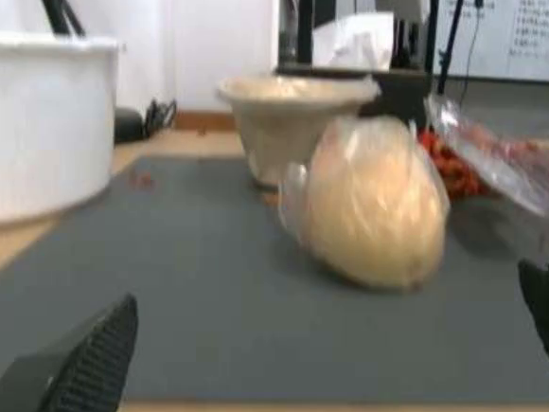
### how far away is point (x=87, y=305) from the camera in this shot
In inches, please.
around 8.9in

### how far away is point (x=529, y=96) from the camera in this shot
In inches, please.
around 106.6in

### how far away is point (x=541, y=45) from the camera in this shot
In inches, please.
around 100.0in

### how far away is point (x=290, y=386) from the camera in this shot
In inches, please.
around 6.8in

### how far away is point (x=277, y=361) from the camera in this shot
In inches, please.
around 7.3in

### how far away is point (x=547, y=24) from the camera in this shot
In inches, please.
around 98.9in

